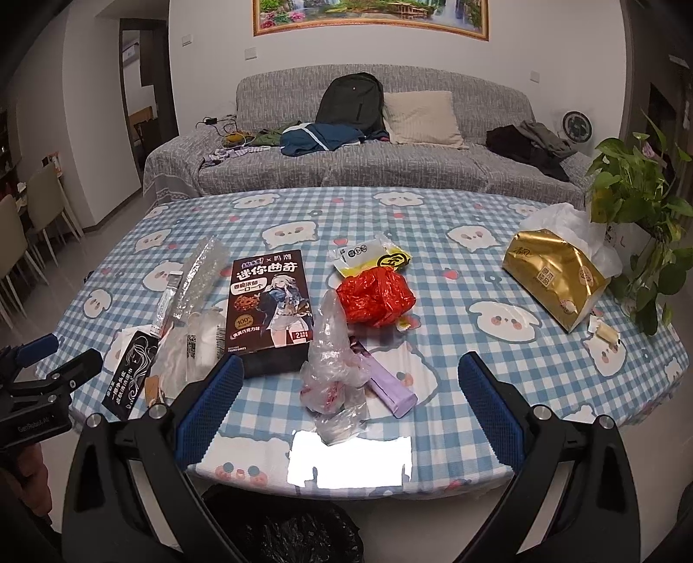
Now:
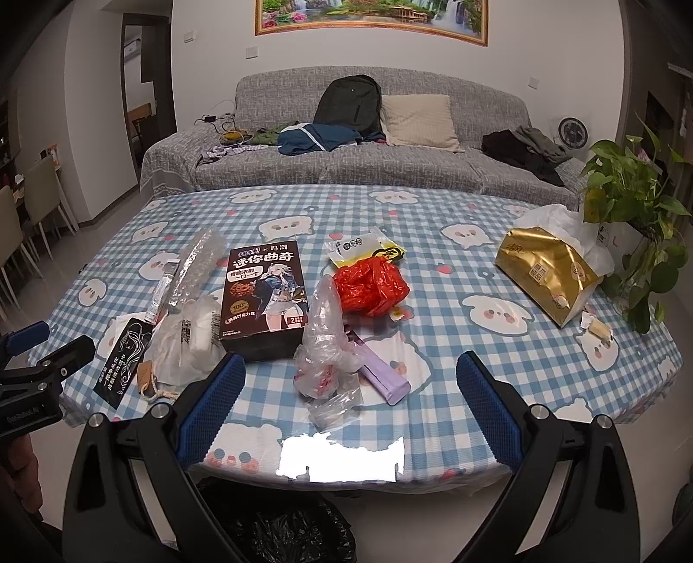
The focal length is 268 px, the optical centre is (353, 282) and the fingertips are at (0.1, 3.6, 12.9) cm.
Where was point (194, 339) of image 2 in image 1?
[199, 354]
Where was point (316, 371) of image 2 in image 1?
[323, 387]
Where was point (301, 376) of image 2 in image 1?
[308, 392]
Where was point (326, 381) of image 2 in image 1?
[332, 397]
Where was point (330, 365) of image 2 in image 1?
[336, 382]
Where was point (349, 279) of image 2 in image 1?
[354, 291]
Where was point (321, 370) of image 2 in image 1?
[327, 386]
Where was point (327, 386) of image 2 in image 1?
[334, 402]
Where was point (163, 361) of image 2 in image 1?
[170, 376]
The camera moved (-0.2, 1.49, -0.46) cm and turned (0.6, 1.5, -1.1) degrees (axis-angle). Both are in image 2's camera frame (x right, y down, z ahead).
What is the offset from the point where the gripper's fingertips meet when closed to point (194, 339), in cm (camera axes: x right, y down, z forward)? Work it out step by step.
Same point in image 1: (199, 354)
Lens distortion: too large to triangulate
Depth by eye ≈ 22.9 cm
Right of the camera ≈ -15.9 cm
Down from the camera ≈ 5.8 cm
From the fingertips = (right, down, depth) - fingertips = (-15.9, 5.8, 22.9) - (0.1, 3.6, 12.9) = (-16.0, 2.2, 10.0) cm
Between the fingers? no
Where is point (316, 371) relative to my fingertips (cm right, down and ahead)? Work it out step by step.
Same point in image 1: (323, 387)
Lens distortion: too large to triangulate
Depth by eye ≈ 20.6 cm
Right of the camera ≈ -2.9 cm
Down from the camera ≈ 7.2 cm
From the fingertips = (right, down, depth) - fingertips = (-2.9, 7.2, 20.6) - (0.1, 3.6, 12.9) = (-3.0, 3.6, 7.7) cm
Between the fingers? no
